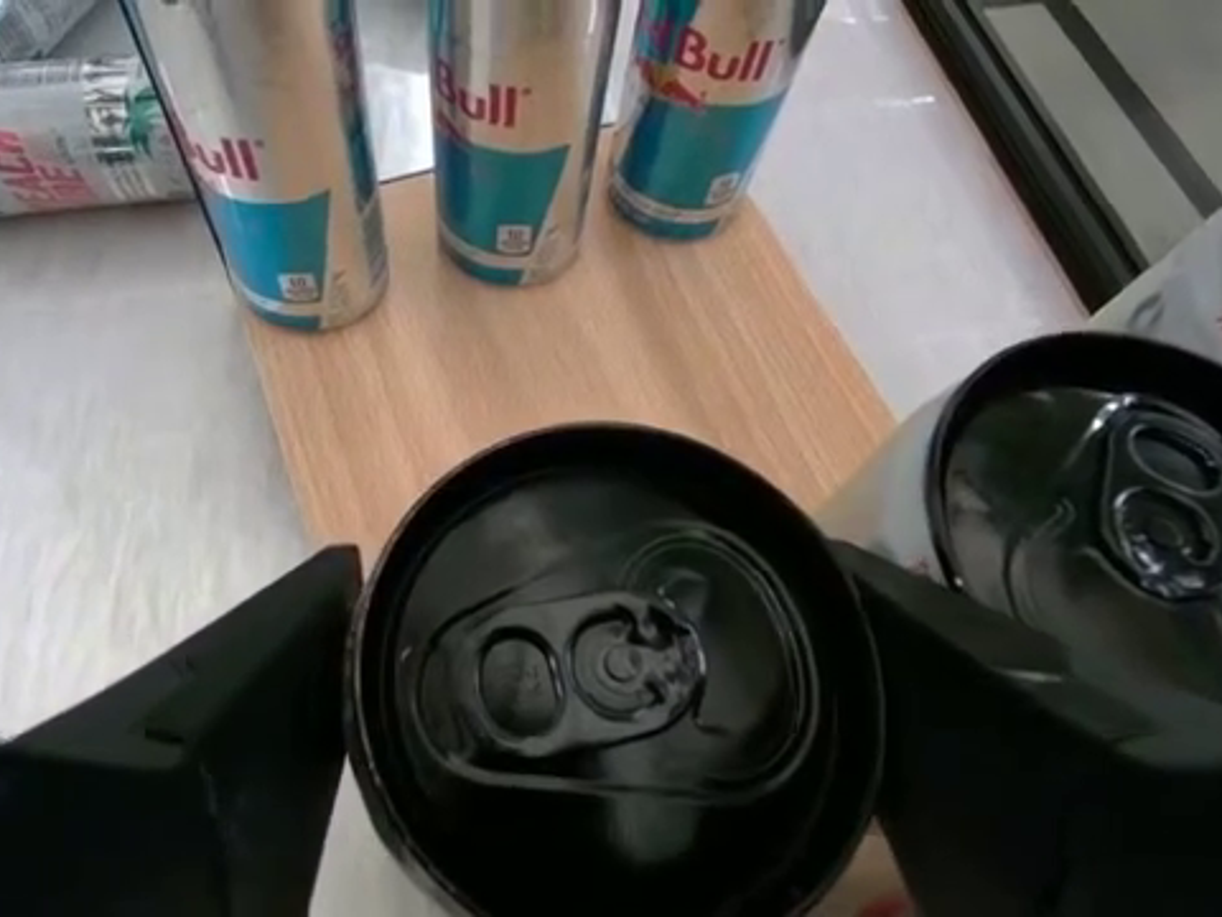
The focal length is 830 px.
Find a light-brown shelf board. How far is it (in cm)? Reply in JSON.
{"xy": [678, 340], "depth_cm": 29.1}
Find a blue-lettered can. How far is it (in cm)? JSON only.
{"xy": [253, 59], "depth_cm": 18.8}
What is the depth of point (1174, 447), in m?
0.102
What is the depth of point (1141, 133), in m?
1.613
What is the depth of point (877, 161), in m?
0.398
